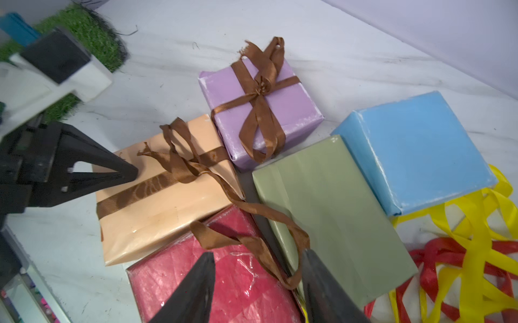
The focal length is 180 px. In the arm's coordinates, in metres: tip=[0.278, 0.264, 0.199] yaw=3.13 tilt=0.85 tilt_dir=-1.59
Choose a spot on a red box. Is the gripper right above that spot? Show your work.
Red box: at (251, 297)
Where the gripper would land: (255, 249)
Error right in the picture ≈ -0.005 m
Error up in the picture ≈ -0.040 m
Picture right, in the arm's axes = (cos(yaw), sin(yaw)) = (cos(3.13), sin(3.13)) = (-1.000, 0.012)
Picture up, in the arm's axes = (-sin(yaw), cos(yaw)) = (-0.012, -1.000)
Move = error right × picture right + error up × picture up = -0.005 × (-1.000, 0.012) + (-0.040) × (-0.012, -1.000) = (0.005, 0.040) m
Goal = tip + move = (0.278, 0.264) + (0.005, 0.040) = (0.283, 0.304) m
Length of the move = √(0.005² + 0.040²) = 0.040 m
Lined up (within 0.02 m)? 0.040 ≥ 0.02, so no
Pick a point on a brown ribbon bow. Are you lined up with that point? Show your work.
Brown ribbon bow: at (258, 86)
Where the gripper would land: (255, 249)
Error right in the picture ≈ 0.001 m
Error up in the picture ≈ 0.192 m
Picture right, in the arm's axes = (cos(yaw), sin(yaw)) = (cos(3.13), sin(3.13)) = (-1.000, 0.012)
Picture up, in the arm's axes = (-sin(yaw), cos(yaw)) = (-0.012, -1.000)
Move = error right × picture right + error up × picture up = 0.001 × (-1.000, 0.012) + 0.192 × (-0.012, -1.000) = (-0.003, -0.192) m
Goal = tip + move = (0.278, 0.264) + (-0.003, -0.192) = (0.275, 0.072) m
Length of the move = √((-0.003)² + (-0.192)²) = 0.192 m
Lined up (within 0.02 m)? 0.192 ≥ 0.02, so no
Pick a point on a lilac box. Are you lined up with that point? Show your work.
Lilac box: at (297, 113)
Where the gripper would land: (255, 249)
Error right in the picture ≈ 0.054 m
Error up in the picture ≈ 0.156 m
Picture right, in the arm's axes = (cos(yaw), sin(yaw)) = (cos(3.13), sin(3.13)) = (-1.000, 0.012)
Picture up, in the arm's axes = (-sin(yaw), cos(yaw)) = (-0.012, -1.000)
Move = error right × picture right + error up × picture up = 0.054 × (-1.000, 0.012) + 0.156 × (-0.012, -1.000) = (-0.056, -0.155) m
Goal = tip + move = (0.278, 0.264) + (-0.056, -0.155) = (0.222, 0.109) m
Length of the move = √((-0.056)² + (-0.155)²) = 0.165 m
Lined up (within 0.02 m)? 0.165 ≥ 0.02, so no
